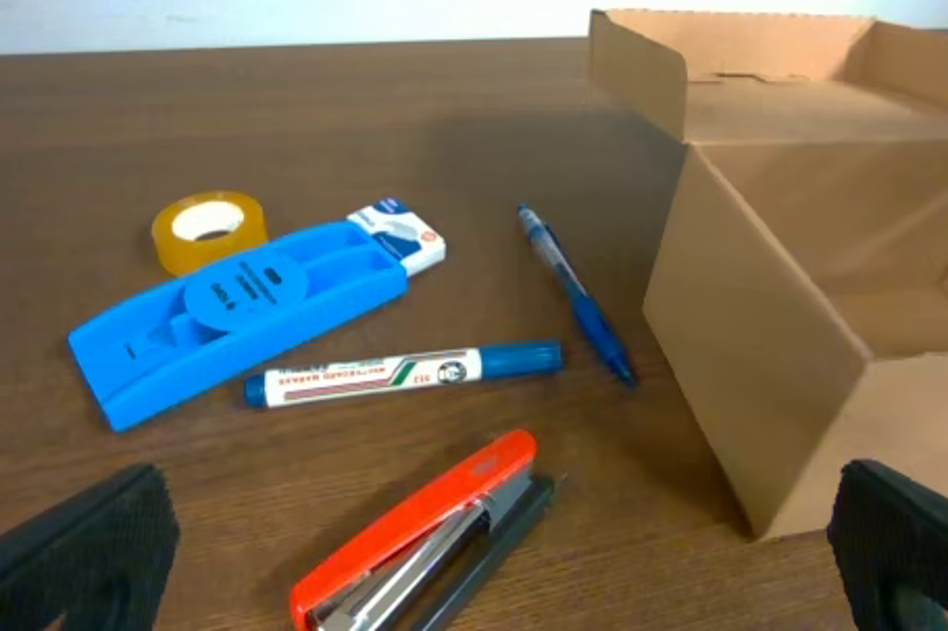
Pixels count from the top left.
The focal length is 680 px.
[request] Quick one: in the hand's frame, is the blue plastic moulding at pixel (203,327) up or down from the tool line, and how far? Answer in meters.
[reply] You'd move 0.083 m down.
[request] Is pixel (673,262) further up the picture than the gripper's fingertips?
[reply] Yes.
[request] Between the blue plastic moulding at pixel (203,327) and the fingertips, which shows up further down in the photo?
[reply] The fingertips are further down in the photo.
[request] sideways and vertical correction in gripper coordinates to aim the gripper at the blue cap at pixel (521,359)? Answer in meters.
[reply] Move the gripper 0.006 m right and 0.106 m down.
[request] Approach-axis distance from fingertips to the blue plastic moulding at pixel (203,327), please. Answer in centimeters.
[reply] About 17.7 cm along the axis.
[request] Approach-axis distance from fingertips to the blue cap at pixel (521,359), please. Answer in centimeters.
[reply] About 18.8 cm along the axis.
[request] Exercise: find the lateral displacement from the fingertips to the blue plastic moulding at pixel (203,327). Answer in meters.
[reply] Estimate: 0.132 m left.
